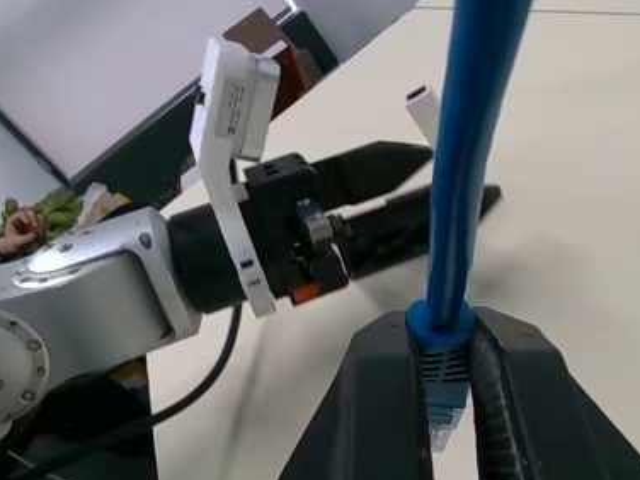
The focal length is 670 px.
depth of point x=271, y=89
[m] approximately 0.260 m
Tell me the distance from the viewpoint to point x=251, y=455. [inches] approximately 12.4 in
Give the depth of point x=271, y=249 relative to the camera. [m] approximately 0.279 m
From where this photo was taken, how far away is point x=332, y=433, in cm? approximately 6.7 cm
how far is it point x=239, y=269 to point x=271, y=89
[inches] approximately 2.9 in
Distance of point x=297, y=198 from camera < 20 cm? no
